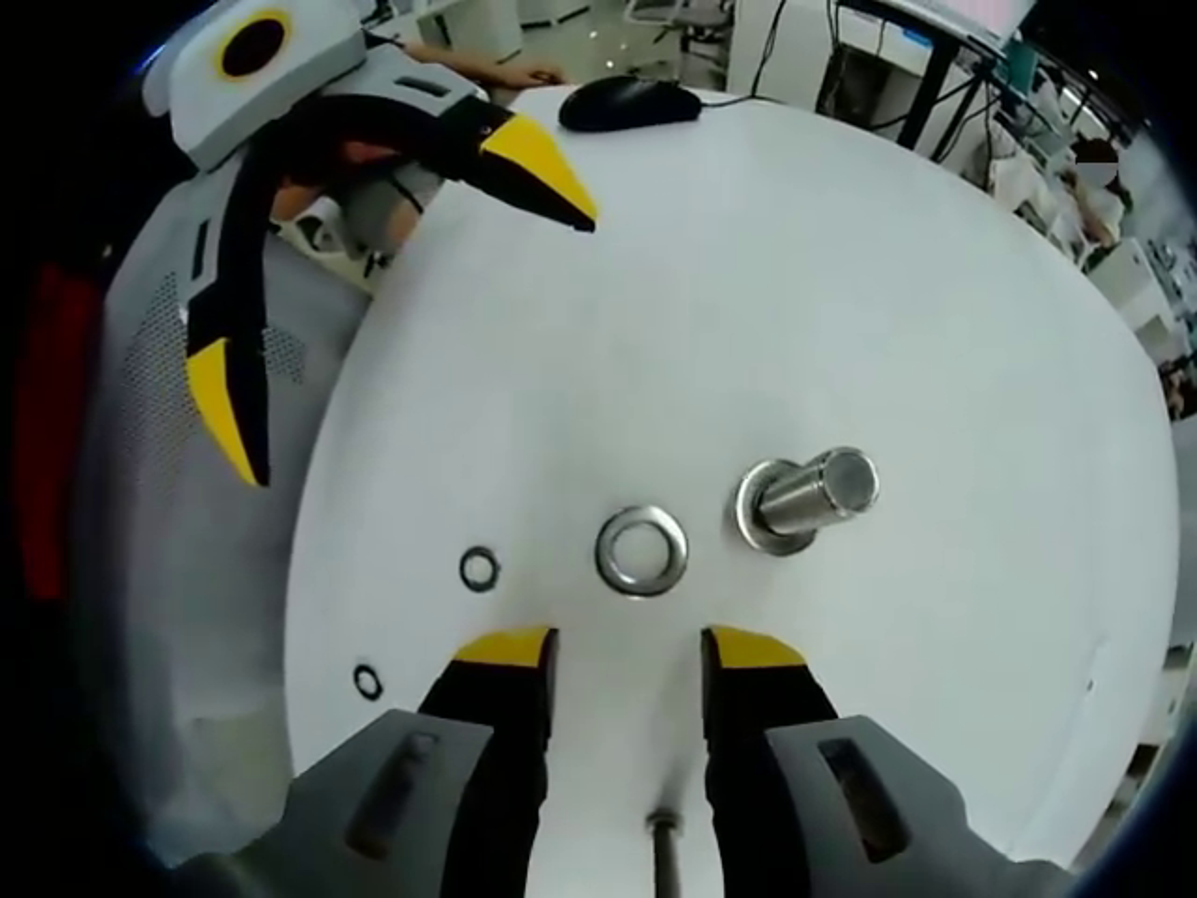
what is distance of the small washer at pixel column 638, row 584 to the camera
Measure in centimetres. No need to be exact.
14 cm
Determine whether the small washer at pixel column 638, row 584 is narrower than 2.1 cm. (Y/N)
N
